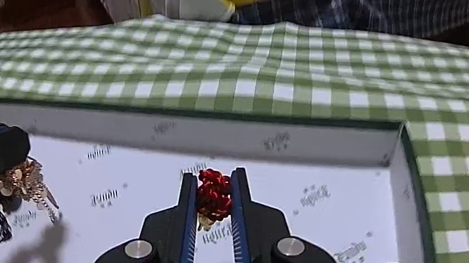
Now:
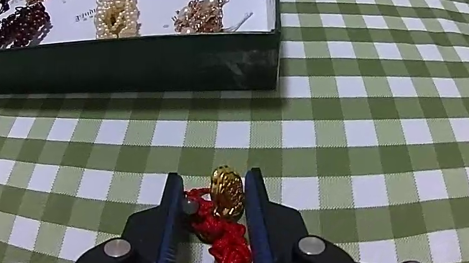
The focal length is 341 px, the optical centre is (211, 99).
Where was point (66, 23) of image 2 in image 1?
out of view
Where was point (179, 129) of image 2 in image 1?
out of view
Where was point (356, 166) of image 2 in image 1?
out of view
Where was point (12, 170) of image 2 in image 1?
out of view
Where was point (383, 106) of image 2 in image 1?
out of view
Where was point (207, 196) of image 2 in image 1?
out of view
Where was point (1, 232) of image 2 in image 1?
out of view
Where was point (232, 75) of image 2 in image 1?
out of view
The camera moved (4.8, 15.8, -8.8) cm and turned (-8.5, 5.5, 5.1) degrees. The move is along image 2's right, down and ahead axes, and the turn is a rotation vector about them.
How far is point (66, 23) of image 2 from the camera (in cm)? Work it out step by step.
Same point in image 1: out of view, so can't triangulate
Depth by eye ~ 22.8 cm
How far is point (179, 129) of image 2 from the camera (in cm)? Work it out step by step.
Same point in image 1: out of view, so can't triangulate
Depth by eye ~ 15.3 cm
